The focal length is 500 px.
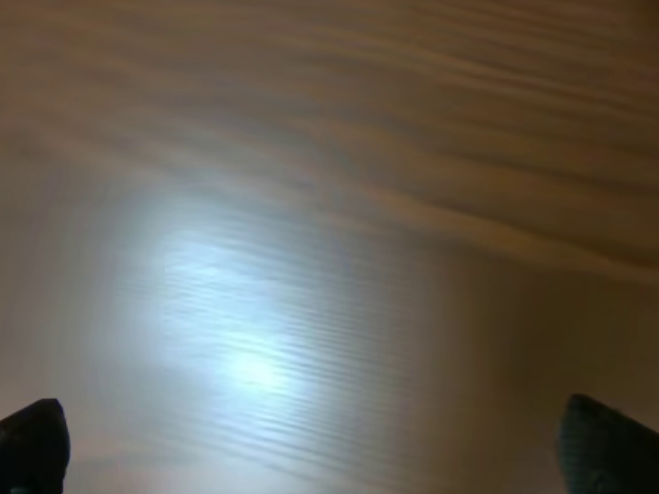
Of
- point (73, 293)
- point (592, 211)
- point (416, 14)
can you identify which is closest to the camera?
point (416, 14)

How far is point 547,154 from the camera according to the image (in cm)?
23.9

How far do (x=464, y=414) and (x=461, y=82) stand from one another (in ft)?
0.61

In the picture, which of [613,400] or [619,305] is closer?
[619,305]

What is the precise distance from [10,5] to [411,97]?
0.625 ft

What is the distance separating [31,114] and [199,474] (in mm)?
240

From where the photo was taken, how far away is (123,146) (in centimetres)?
24.6

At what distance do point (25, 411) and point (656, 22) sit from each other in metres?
0.26

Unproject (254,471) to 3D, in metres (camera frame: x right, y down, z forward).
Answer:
(-0.049, 0.147, 0.321)

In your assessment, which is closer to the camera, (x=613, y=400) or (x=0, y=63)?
(x=0, y=63)

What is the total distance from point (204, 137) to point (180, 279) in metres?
0.08

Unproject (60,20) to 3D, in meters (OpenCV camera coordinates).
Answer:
(-0.124, -0.105, 0.226)

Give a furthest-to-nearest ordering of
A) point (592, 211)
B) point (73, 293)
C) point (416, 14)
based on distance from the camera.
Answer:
point (73, 293), point (592, 211), point (416, 14)

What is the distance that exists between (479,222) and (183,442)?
0.743ft

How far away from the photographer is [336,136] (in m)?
0.24

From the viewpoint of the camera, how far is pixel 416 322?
275mm

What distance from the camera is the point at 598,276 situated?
0.26 m

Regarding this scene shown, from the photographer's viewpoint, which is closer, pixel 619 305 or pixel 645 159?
pixel 645 159

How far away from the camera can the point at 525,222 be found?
0.824 ft

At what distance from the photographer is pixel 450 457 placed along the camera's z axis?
0.31 meters

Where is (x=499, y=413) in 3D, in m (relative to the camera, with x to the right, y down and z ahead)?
(0.099, 0.097, 0.294)

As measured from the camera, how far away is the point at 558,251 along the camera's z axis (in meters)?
0.26

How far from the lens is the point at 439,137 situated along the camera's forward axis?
0.782 feet
